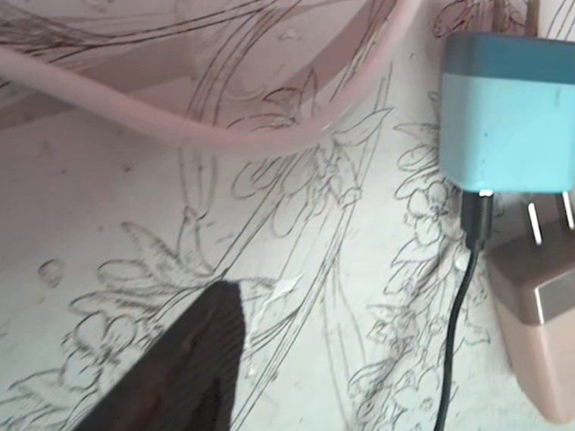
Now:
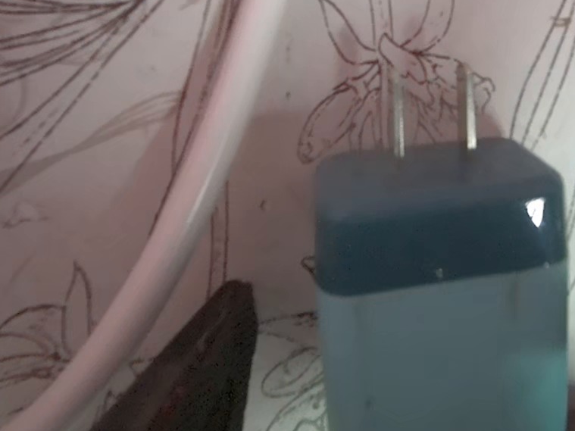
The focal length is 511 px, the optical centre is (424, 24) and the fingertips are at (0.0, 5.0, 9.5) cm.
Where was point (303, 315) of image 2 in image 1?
[424, 125]
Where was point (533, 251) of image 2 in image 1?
[571, 75]
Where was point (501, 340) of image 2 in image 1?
[549, 119]
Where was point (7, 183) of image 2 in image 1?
[284, 15]
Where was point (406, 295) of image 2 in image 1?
[507, 85]
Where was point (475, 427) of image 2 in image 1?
[536, 161]
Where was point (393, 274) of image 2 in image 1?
[502, 73]
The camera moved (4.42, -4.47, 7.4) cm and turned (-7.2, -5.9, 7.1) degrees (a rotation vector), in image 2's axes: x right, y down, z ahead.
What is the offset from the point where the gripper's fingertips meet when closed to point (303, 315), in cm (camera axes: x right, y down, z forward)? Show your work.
Same point in image 1: (424, 125)
Lens distortion: small
Corrected for the turn = (424, 125) rotated by (7.2, 5.9, -7.1) degrees = (485, 56)
Shift in y = 56 - 315 = -259 px
Pixels from centre = 56 - 24 = 32 px
Depth = (focal length · move down - pixels from centre · move ahead) / shift = (511 · (-4.47) - 32 · 7.4) / (-259) = (-2284.17 - 236.8) / (-259) = -2520.97 / (-259) = 9.7 cm
Right of the camera ≈ -2.3 cm
Down from the camera ≈ 5.2 cm
Offset = (right, down, depth) - fingertips = (-2.3, 5.2, 9.7) - (0.0, 5.0, 9.5) = (-2.3, 0.2, 0.2) cm
Between the fingers? maybe
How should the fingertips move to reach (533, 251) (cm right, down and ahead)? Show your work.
Same point in image 1: (571, 75)
Lens distortion: small
Corrected for the turn = (571, 75) rotated by (7.2, 5.9, -7.1) degrees = (631, -11)
Shift in y = -11 - 251 = -262 px
Pixels from centre = -11 - 24 = -35 px
Depth = (focal length · move down - pixels from centre · move ahead) / shift = (511 · (-4.47) - (-35) · 7.4) / (-262) = (-2284.17 - (-259)) / (-262) = -2025.17 / (-262) = 7.7 cm
Right of the camera ≈ 1.7 cm
Down from the camera ≈ 3.2 cm
Offset = (right, down, depth) - fingertips = (1.7, 3.2, 7.7) - (0.0, 5.0, 9.5) = (1.7, -1.8, -1.8) cm
Between the fingers? no
